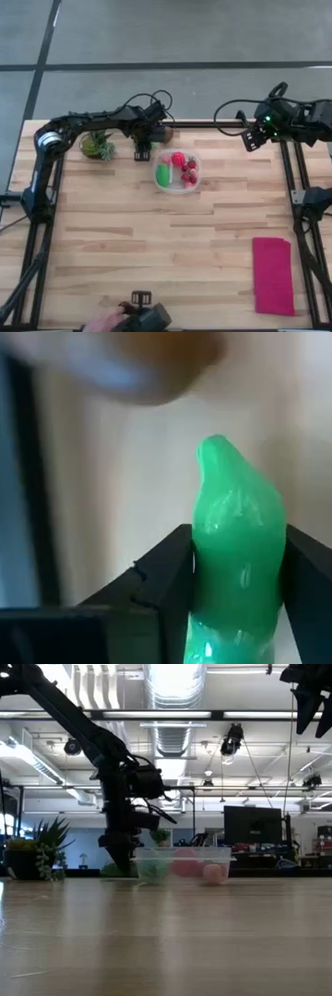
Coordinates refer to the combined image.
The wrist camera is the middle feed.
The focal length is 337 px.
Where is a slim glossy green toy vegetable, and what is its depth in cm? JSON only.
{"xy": [234, 536], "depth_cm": 8.1}
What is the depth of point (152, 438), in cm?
12.3
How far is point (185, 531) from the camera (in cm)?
9.9
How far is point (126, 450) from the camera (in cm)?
12.7
